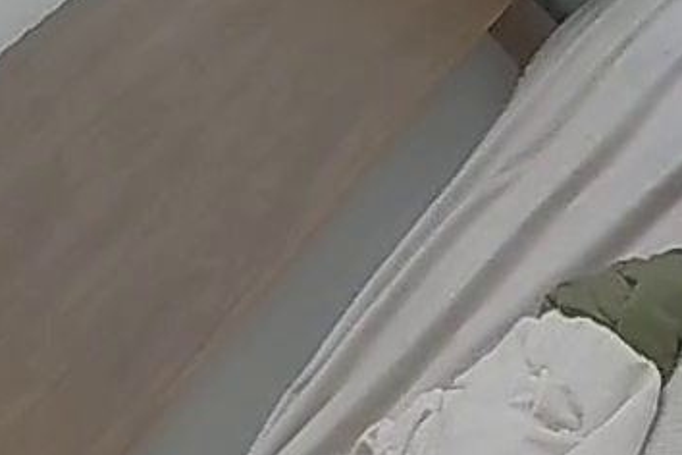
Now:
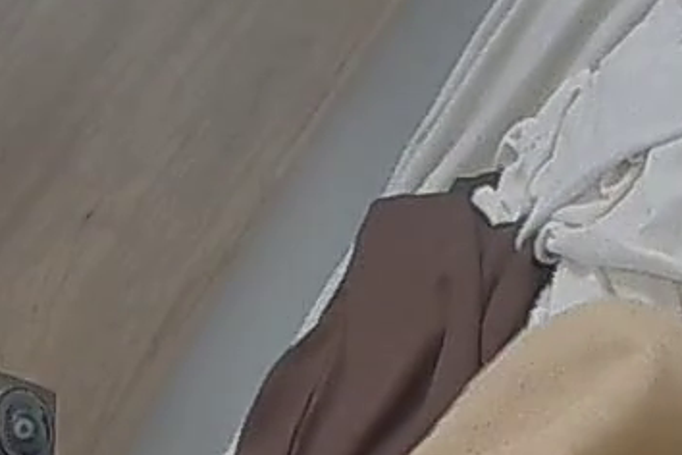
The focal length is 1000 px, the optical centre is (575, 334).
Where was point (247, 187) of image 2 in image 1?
[129, 413]
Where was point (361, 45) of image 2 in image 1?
[253, 286]
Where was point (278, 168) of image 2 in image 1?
[160, 398]
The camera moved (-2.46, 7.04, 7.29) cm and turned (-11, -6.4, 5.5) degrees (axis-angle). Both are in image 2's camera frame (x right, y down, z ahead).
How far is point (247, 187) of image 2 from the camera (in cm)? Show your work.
Same point in image 1: (129, 413)
Lens distortion: too large to triangulate
Depth by eye ≈ 93.7 cm
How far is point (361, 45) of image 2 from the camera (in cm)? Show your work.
Same point in image 1: (253, 286)
Lens distortion: too large to triangulate
Depth by eye ≈ 101.6 cm
